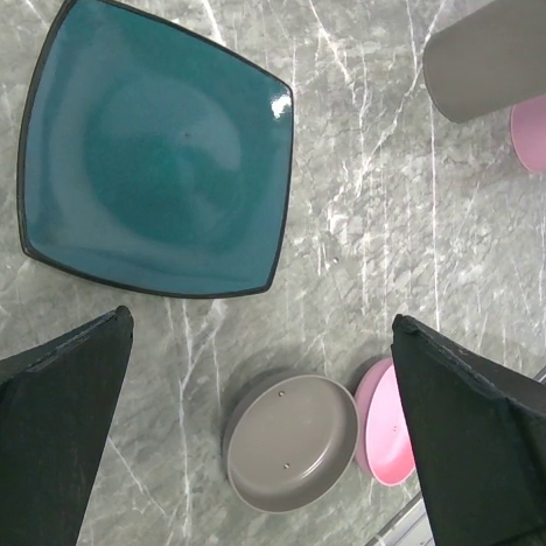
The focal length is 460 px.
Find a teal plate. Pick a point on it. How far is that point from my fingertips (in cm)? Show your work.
Where the fingertips would meet: at (260, 323), depth ≈ 14.9 cm
Teal plate: at (156, 144), depth ≈ 31.2 cm
Ahead = object depth − fingertip depth = 31.2 − 14.9 = 16.3 cm
Right of the fingertips ≈ -7.7 cm
Down from the fingertips ≈ -10.3 cm
Distance = √(ahead² + right² + down²) = √(16.3² + (-7.7)² + (-10.3)²) = 20.8 cm
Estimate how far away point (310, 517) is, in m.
0.385
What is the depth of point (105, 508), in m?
0.296
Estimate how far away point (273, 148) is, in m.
0.359
